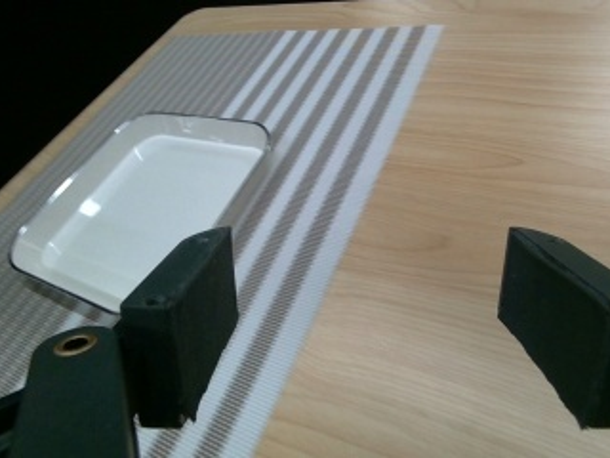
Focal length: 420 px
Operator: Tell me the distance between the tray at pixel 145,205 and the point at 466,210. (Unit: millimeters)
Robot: ~216 millimetres
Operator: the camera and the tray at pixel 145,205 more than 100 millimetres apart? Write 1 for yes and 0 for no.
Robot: 1
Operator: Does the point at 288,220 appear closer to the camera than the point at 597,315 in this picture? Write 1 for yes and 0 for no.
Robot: 0
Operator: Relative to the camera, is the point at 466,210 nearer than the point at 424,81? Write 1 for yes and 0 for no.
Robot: 1
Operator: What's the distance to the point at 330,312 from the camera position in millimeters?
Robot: ~205 millimetres
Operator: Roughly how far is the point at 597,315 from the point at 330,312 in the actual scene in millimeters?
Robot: ~148 millimetres
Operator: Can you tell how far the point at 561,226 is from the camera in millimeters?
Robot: ~192 millimetres
